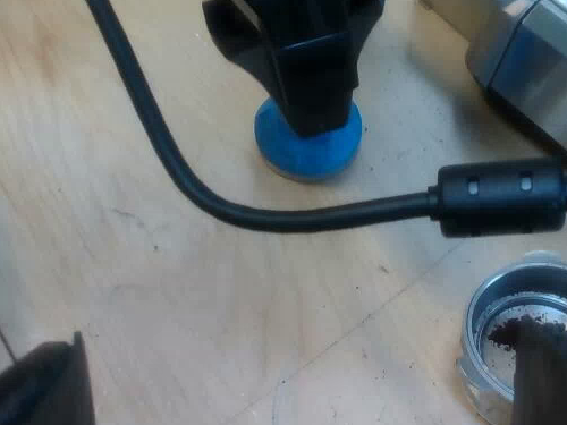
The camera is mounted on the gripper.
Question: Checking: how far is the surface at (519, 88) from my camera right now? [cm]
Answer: Around 30.7 centimetres

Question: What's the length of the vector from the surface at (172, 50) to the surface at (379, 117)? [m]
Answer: Around 0.116 metres

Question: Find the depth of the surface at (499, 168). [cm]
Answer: Around 17.5 centimetres

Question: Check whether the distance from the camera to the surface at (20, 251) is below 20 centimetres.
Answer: Nope

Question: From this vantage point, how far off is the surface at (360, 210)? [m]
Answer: Around 0.192 metres

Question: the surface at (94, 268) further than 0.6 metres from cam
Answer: Nope

